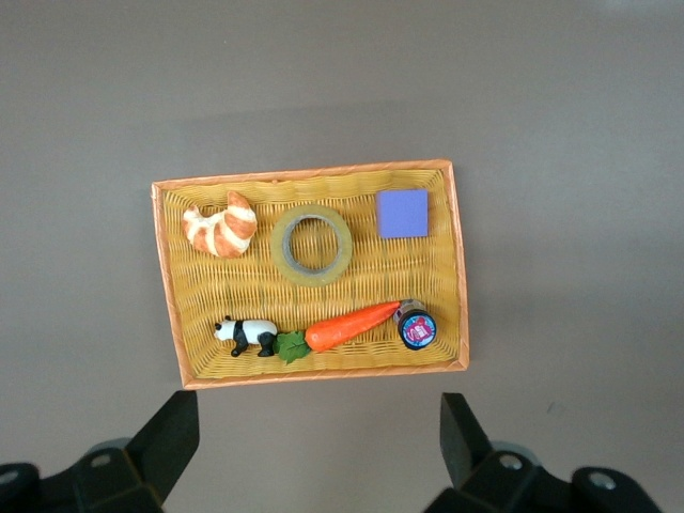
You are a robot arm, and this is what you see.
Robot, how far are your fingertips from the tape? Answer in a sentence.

Distance is 0.404 meters.

